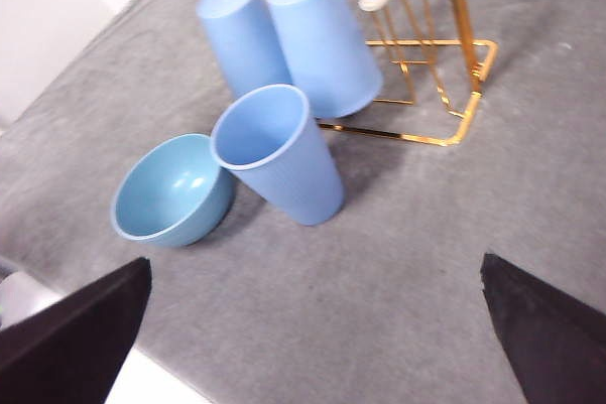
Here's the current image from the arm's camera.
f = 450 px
How far left or right of the fingertips is the bowl located at [174, 195]? Left 14.9cm
How far is it, along the gripper's heading, from the fingertips to the bowl located at [174, 195]? 32.9cm
How much left-right adjustment before the fingers are lined up with the cup located at [266, 138]? Left 4.4cm
By how much should the gripper move forward to bring its tips level with the cup located at [266, 138]? 27.1cm
